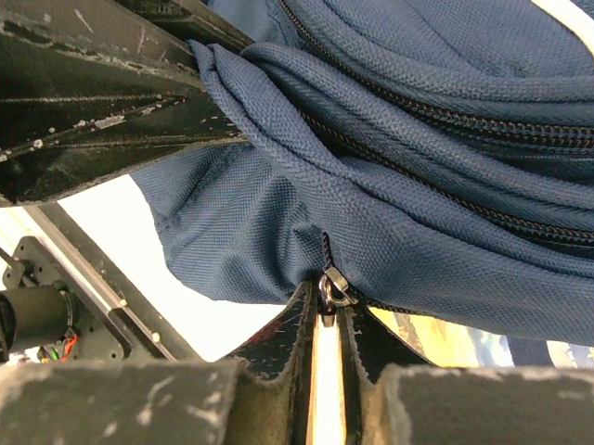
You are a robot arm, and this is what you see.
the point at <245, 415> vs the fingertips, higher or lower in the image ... lower
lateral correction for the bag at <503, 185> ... right
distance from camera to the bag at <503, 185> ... 11 cm
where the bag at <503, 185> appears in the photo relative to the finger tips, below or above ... above
